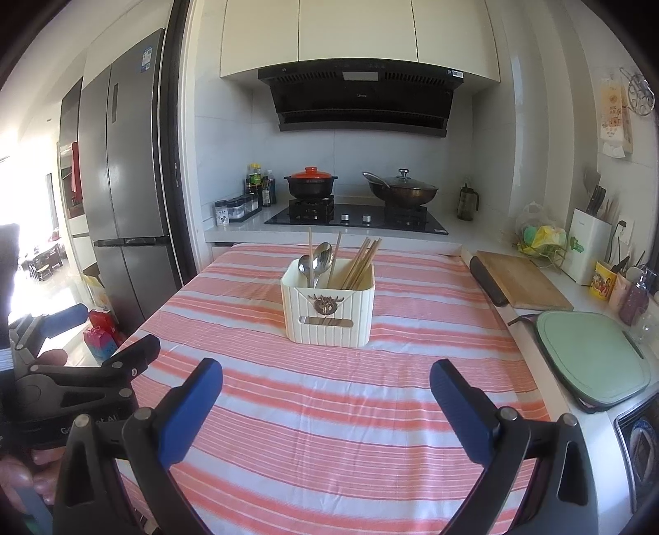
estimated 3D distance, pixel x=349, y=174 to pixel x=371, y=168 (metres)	0.13
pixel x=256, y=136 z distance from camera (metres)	1.28
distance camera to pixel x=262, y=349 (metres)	0.46
